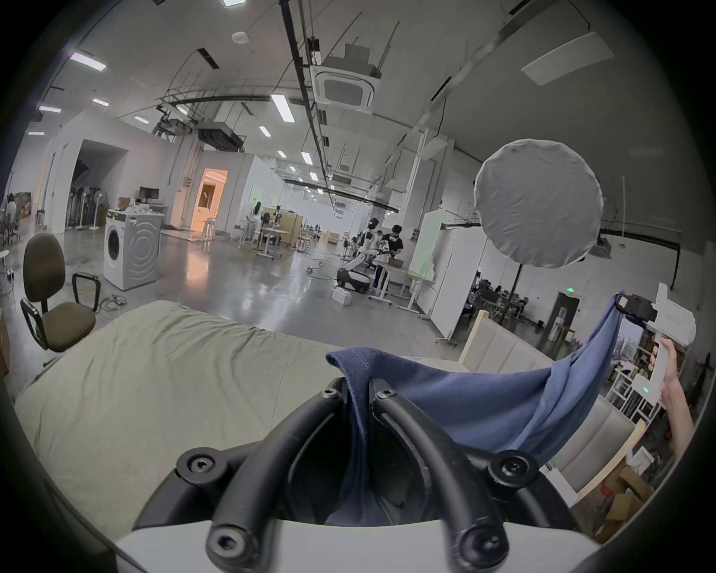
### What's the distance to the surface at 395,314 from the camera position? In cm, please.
That's 361 cm.

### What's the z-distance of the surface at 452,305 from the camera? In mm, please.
3033 mm, roughly.

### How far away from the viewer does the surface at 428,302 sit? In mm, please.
Roughly 3922 mm from the viewpoint.

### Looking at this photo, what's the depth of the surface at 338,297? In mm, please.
Roughly 3386 mm.

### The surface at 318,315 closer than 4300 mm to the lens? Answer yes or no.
yes

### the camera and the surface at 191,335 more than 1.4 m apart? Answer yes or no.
no

